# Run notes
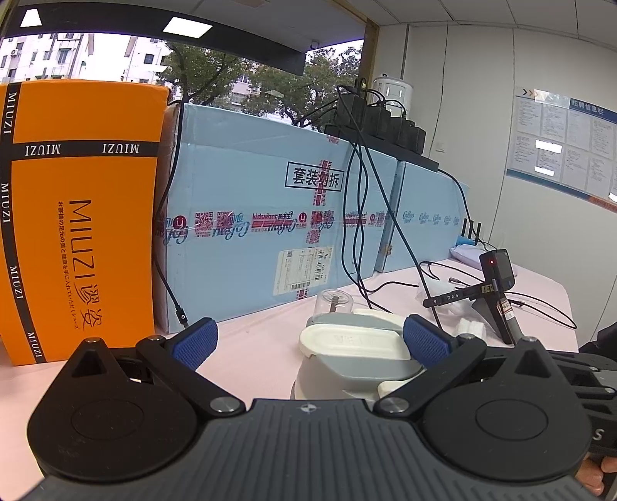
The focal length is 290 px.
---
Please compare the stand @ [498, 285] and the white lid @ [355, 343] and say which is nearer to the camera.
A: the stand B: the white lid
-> B: the white lid
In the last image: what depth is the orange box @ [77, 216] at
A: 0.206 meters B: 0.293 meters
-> A: 0.206 meters
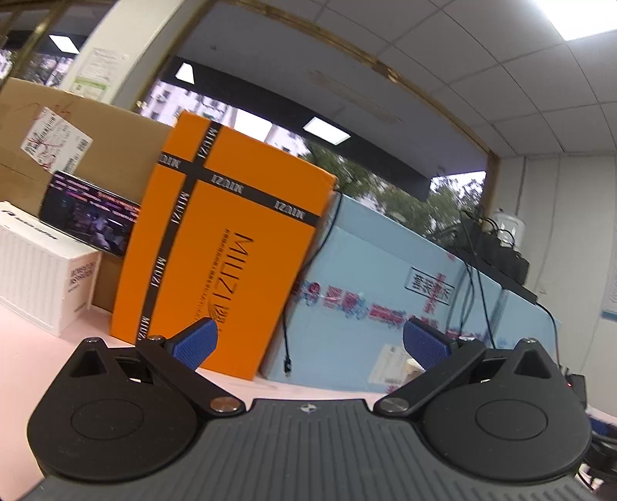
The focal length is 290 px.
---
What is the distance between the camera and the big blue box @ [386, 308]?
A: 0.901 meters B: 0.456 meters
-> B: 0.456 meters
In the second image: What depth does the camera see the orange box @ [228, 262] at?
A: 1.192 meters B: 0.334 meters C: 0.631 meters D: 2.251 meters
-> B: 0.334 meters
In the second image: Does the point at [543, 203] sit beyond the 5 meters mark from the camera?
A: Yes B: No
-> B: No
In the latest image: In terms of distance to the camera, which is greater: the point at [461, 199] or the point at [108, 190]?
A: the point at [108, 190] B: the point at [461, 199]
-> B: the point at [461, 199]
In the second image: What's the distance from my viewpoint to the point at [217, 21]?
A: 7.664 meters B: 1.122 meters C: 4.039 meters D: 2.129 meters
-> D: 2.129 meters
